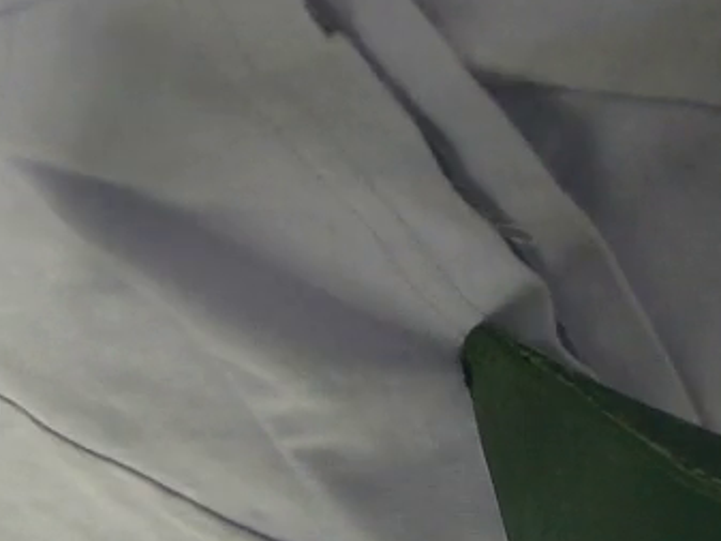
distance from camera to the spot at pixel <681, 492>? Report lengths in millimetres.
87 millimetres

How far is the spot at pixel <48, 507> from me, looking through this camera? Report lengths in millimetres.
199 millimetres

Which of these is closer to the viewer: the spot at pixel <208, 323> or the spot at pixel <660, 223>?
The spot at pixel <660, 223>

In this picture, how far from the camera is the spot at pixel <602, 403>? Report lengths in millimetres.
113 millimetres

distance camera the spot at pixel <302, 107>
Report lengths in millimetres.
145 millimetres

Looking at this photo, what's the depth of the spot at pixel <251, 512>? Report lengths in millimetres.
183 millimetres

